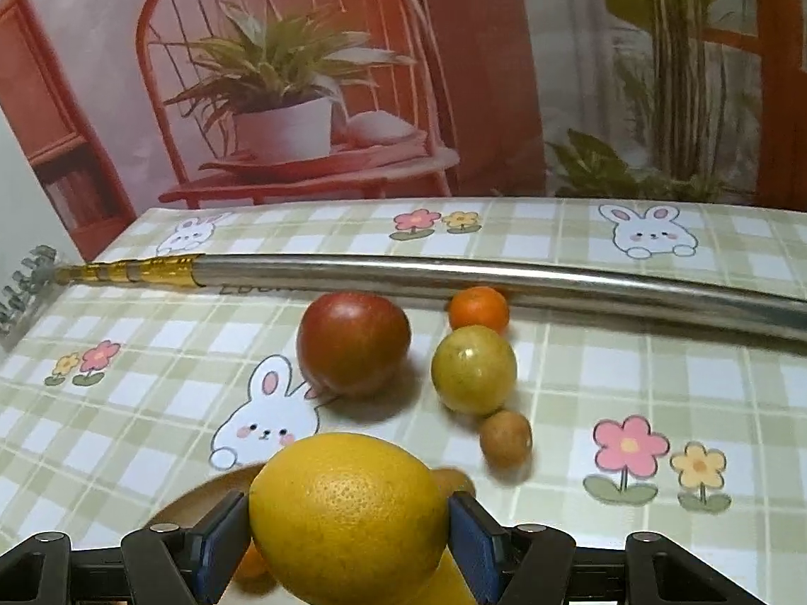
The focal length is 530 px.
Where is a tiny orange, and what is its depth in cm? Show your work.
Position in the image: (477, 305)
Edge pixels: (448, 306), (508, 311)
Span in the image = √((508 - 448)² + (311 - 306)²) = 60 px
Real span ≈ 3.7 cm
Distance from the camera = focal length · real span / span in the image = 530 · 3.7 / 60 = 32.7 cm
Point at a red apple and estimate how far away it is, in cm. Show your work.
Position in the image: (355, 337)
Edge pixels: (299, 330), (404, 356)
Span in the image = √((404 - 299)² + (356 - 330)²) = 108 px
Real span ≈ 6.2 cm
Distance from the camera = focal length · real span / span in the image = 530 · 6.2 / 108 = 30.4 cm
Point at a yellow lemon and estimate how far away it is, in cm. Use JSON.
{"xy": [347, 512], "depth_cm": 12.4}
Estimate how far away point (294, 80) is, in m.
0.593
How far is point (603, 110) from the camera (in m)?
0.511
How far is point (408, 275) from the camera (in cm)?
35.4
